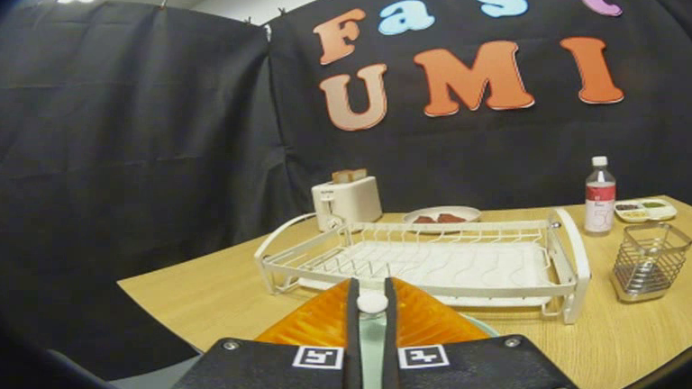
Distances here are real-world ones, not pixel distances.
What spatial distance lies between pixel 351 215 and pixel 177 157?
61.2 centimetres

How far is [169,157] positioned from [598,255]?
112.2 cm

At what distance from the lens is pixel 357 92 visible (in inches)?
38.16

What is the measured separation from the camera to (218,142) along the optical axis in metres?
0.979

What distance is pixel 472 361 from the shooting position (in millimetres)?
65

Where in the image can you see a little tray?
[645, 211]

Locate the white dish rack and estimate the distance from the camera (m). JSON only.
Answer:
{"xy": [426, 261], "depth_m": 0.460}

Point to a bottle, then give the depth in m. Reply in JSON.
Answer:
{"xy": [600, 195], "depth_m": 0.377}

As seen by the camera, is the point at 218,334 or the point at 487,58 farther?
the point at 487,58

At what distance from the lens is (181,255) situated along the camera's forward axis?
0.853 meters

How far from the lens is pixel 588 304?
225 millimetres

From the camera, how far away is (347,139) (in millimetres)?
1024

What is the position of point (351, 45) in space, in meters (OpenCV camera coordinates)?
(0.012, -0.621, 0.948)

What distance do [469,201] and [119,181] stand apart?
3.453 ft

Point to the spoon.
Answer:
[371,303]

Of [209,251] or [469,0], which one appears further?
[209,251]

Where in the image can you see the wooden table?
[643,329]

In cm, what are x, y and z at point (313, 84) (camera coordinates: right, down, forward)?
(-12.9, -48.8, 106.6)

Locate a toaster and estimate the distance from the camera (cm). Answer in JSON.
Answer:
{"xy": [346, 198], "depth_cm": 71.4}

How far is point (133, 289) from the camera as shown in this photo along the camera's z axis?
405 mm

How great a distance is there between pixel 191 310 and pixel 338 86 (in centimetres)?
93.4

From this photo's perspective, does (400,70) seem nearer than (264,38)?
Yes

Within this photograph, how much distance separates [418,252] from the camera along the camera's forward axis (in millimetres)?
513
